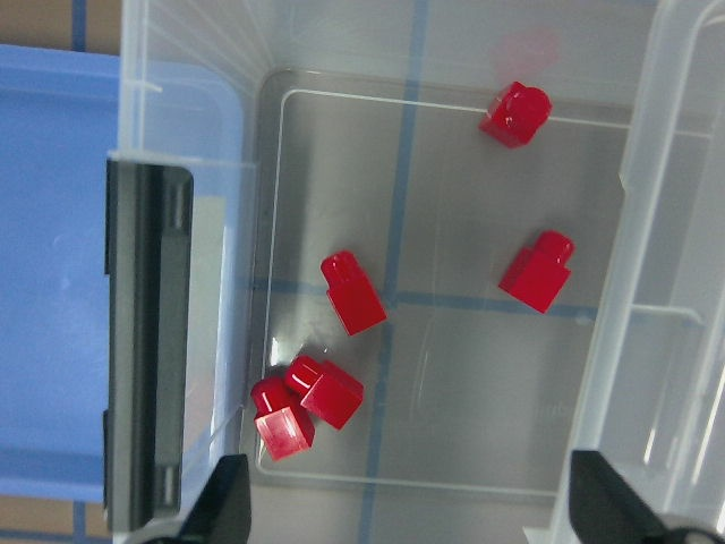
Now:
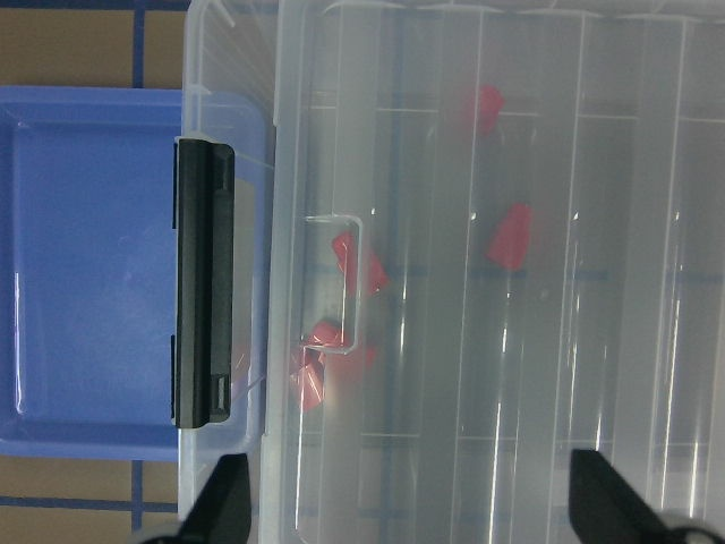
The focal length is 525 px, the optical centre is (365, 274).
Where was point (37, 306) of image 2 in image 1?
out of view
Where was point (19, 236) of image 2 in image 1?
out of view
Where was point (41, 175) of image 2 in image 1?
out of view
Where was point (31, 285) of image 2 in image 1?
out of view
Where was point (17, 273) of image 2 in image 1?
out of view
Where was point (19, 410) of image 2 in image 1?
out of view
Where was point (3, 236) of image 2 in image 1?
out of view
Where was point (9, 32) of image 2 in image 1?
out of view
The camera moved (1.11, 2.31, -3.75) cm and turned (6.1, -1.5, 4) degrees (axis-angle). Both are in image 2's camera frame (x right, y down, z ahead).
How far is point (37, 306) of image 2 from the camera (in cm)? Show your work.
Same point in image 1: out of view, so can't triangulate
Estimated depth ~ 49.4 cm
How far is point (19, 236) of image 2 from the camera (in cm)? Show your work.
Same point in image 1: out of view, so can't triangulate
Estimated depth ~ 49.0 cm
